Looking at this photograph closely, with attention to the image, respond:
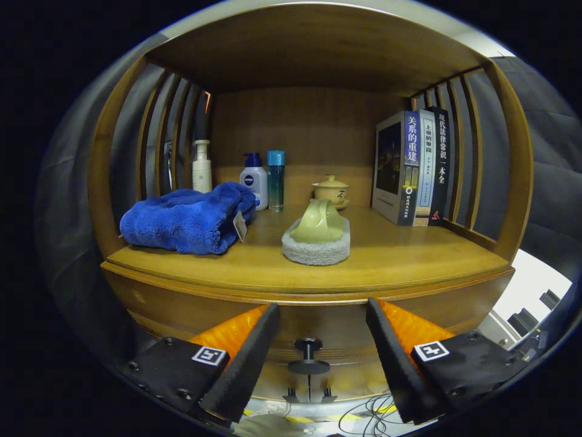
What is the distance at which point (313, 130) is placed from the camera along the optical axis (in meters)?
0.444

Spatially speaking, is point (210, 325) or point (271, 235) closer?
point (210, 325)

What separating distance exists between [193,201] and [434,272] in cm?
31.8

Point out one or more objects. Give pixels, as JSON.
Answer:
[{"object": "small stiff drawer knob", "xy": [308, 355]}]

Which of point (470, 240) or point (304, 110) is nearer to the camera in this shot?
point (470, 240)

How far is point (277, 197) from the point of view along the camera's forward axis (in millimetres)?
426

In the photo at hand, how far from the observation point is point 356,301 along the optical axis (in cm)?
13.6

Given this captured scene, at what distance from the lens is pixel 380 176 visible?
15.95 inches

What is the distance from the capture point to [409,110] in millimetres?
390

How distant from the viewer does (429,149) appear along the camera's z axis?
0.264m

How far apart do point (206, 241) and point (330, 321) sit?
0.147 metres

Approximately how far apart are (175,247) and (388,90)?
59.0 centimetres

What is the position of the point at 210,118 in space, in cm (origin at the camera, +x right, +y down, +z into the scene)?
(-22.7, -30.6, 43.6)

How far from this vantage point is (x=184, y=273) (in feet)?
0.568

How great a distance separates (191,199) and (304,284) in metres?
0.218

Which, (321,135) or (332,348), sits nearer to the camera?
(332,348)

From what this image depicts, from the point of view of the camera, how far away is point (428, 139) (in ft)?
0.850

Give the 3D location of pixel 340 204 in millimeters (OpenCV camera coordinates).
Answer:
(104, -34, 413)
